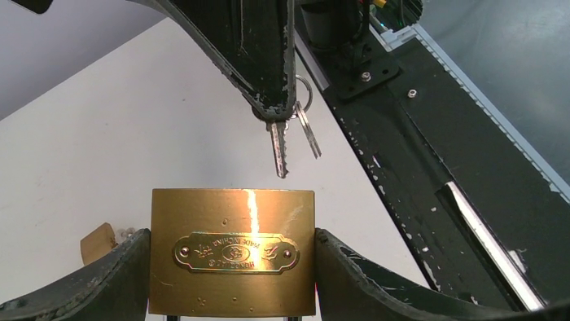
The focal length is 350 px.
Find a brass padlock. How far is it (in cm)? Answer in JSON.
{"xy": [232, 234], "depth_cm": 13.6}
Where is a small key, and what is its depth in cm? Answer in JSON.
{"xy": [275, 126], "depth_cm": 16.0}
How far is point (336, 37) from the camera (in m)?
0.40
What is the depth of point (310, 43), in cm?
43.1
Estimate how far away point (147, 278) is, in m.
0.13
